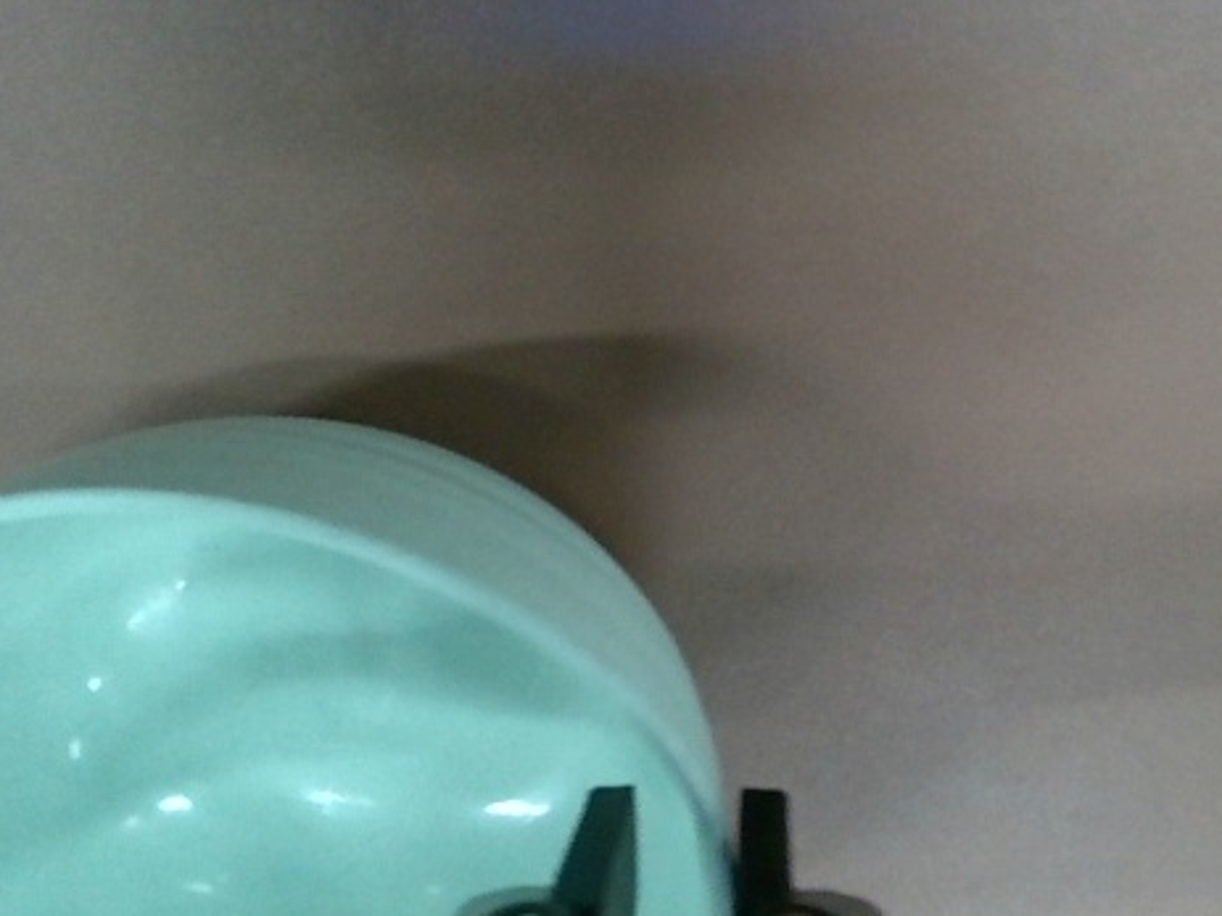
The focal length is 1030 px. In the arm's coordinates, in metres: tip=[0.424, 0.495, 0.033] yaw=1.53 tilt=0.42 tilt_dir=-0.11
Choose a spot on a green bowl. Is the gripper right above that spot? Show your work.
Green bowl: pixel (304, 724)
Going straight down, the gripper lands at: (691, 848)
Offset right in the picture ≈ -0.073 m
Offset up in the picture ≈ 0.001 m
Picture right, in the arm's axes = (cos(yaw), sin(yaw)) = (cos(1.53), sin(1.53)) = (0.041, 0.999)
Picture up, in the arm's axes = (-sin(yaw), cos(yaw)) = (-0.999, 0.041)
Move = offset right × picture right + offset up × picture up = -0.073 × (0.041, 0.999) + 0.001 × (-0.999, 0.041) = (-0.004, -0.073) m
Goal = tip + move = (0.424, 0.495) + (-0.004, -0.073) = (0.420, 0.422) m
Length of the move = √((-0.004)² + (-0.073)²) = 0.073 m
Lined up (within 0.02 m)? 0.073 ≥ 0.02, so no
